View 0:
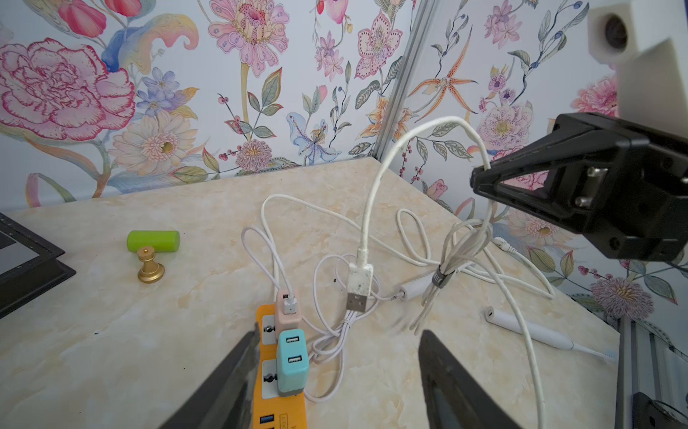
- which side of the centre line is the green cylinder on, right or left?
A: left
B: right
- A
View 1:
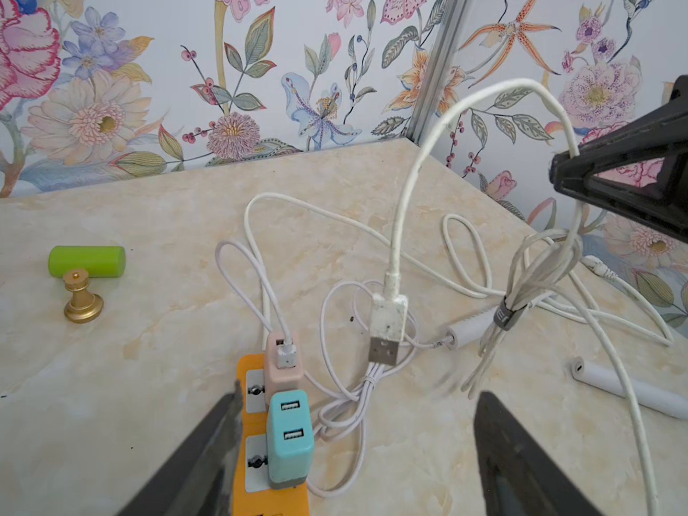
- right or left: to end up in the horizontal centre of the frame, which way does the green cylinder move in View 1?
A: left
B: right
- B
